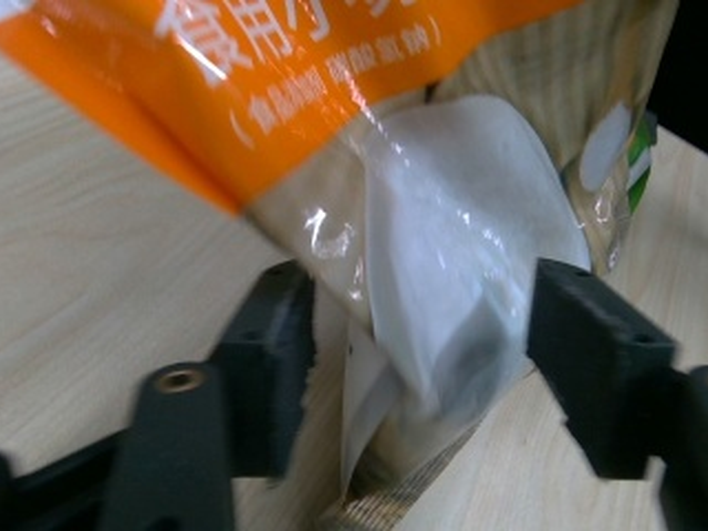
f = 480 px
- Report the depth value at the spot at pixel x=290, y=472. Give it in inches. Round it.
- Approximately 5 in
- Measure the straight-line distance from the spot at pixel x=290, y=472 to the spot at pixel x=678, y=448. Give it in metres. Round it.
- Approximately 0.10 m
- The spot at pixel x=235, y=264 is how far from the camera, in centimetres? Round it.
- Approximately 16 cm
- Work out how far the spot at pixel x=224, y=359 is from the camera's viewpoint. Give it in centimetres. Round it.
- Approximately 7 cm
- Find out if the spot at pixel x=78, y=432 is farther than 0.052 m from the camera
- Yes
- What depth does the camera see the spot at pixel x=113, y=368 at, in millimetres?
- Approximately 133 mm
